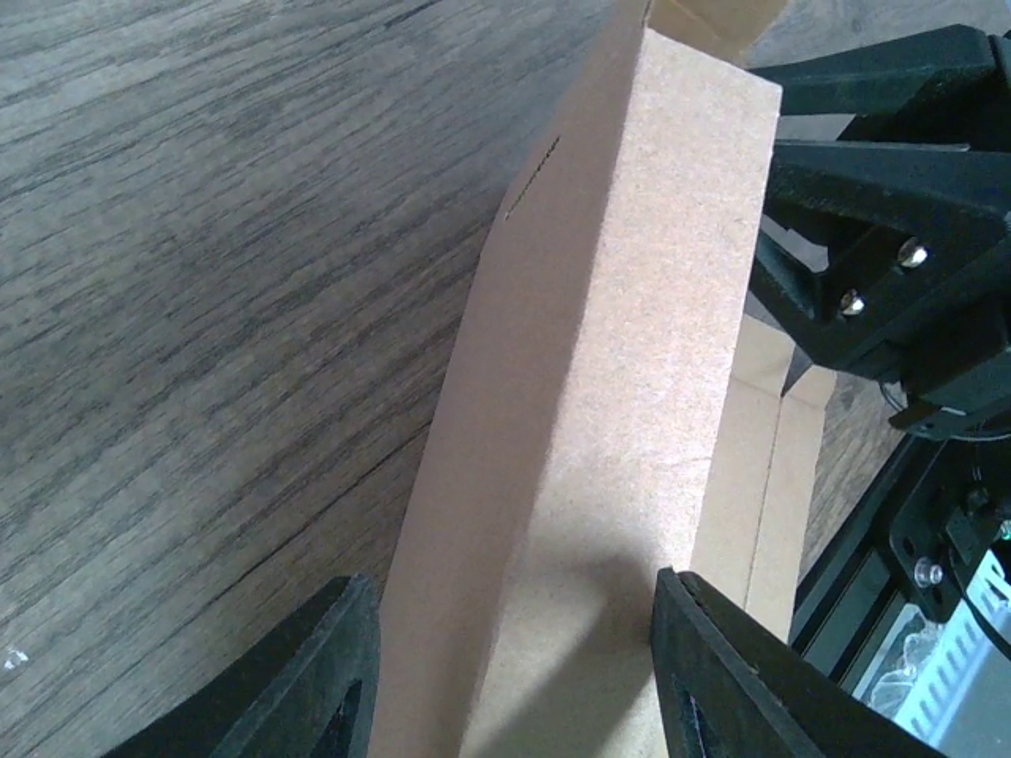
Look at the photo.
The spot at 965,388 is 12 centimeters above the table.
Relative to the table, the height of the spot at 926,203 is 13 centimeters.
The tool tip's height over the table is 12 centimeters.
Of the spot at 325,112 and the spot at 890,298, the spot at 890,298 is higher.
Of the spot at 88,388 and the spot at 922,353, the spot at 922,353 is higher.
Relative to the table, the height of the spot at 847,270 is 10 centimeters.
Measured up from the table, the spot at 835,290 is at 10 centimeters.
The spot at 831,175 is 12 centimeters above the table.
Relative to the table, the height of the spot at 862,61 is 12 centimeters.
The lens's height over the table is 21 centimeters.
